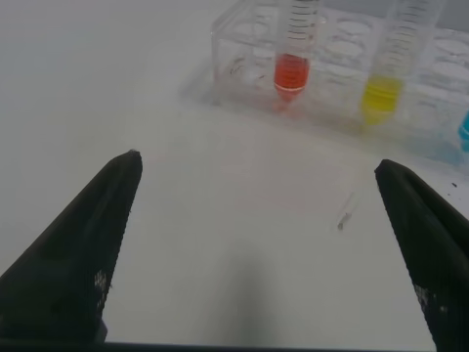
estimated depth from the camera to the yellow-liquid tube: 23 centimeters
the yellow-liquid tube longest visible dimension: 4 centimeters
